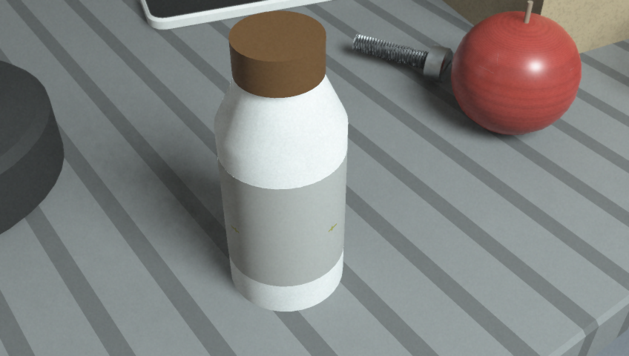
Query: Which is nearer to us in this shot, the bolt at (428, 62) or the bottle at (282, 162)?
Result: bottle
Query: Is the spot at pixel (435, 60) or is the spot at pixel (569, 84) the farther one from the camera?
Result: spot at pixel (435, 60)
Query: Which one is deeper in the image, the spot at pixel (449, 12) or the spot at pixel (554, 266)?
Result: spot at pixel (449, 12)
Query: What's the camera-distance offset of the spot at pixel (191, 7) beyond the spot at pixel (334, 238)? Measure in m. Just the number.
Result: 0.172
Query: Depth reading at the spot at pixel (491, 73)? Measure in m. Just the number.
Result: 0.325
